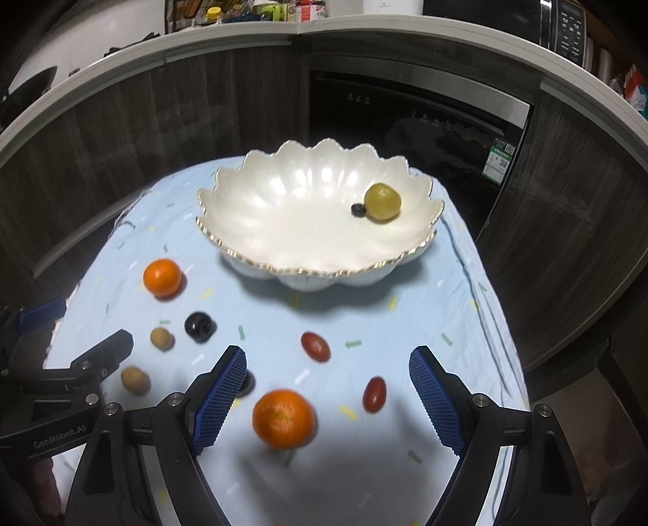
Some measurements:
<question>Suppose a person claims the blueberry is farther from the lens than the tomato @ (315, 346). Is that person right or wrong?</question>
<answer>Right</answer>
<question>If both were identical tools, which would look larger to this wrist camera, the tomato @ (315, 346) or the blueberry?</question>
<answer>The tomato</answer>
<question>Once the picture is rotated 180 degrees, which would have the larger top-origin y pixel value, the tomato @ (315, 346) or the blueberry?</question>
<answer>The blueberry</answer>
